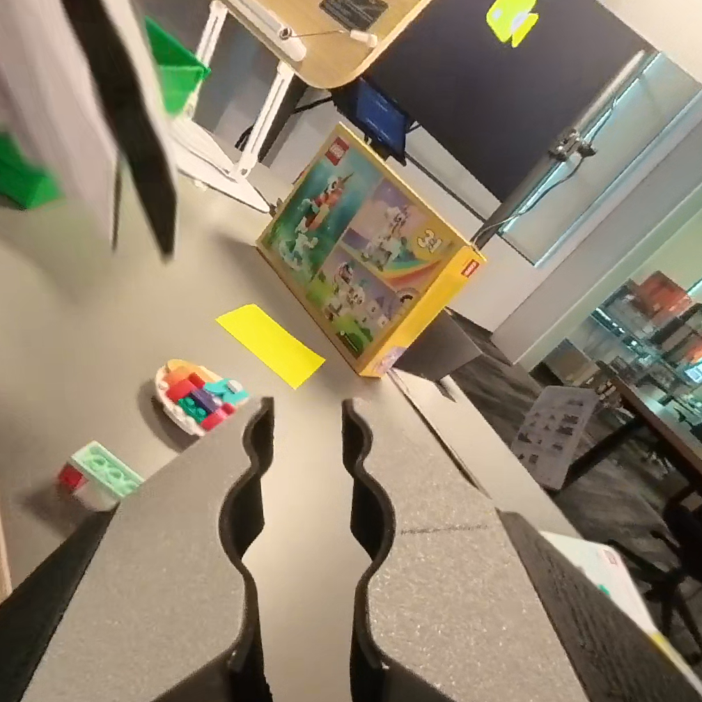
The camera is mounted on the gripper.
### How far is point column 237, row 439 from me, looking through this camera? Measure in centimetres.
~11.1 centimetres

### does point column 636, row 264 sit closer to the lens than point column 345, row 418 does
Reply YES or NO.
NO

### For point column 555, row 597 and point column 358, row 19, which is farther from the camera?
point column 358, row 19

